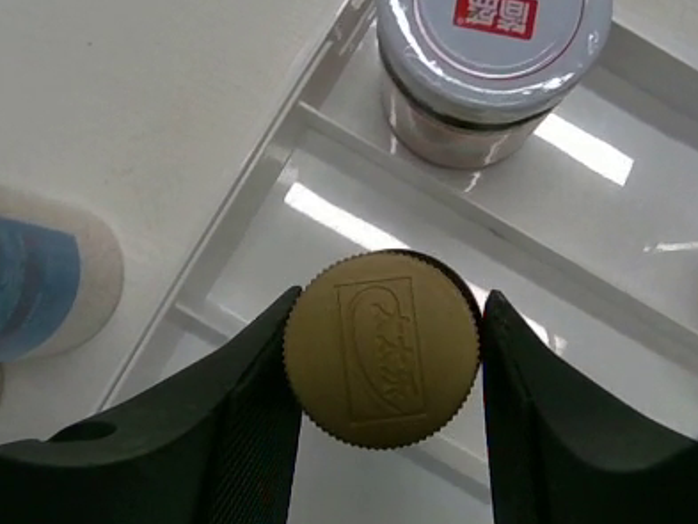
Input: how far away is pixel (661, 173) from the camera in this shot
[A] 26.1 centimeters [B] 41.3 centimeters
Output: A
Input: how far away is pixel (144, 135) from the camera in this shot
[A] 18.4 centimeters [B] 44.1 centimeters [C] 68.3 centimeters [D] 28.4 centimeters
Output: D
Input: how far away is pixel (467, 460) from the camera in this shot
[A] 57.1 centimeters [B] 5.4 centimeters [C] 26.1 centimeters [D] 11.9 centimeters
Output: C
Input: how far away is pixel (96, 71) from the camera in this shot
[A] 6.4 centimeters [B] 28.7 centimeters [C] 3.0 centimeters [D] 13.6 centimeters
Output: B
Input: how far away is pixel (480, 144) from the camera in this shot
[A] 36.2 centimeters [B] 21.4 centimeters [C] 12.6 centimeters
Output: B
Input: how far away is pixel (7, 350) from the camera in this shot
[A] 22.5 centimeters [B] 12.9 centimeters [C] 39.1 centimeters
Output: A
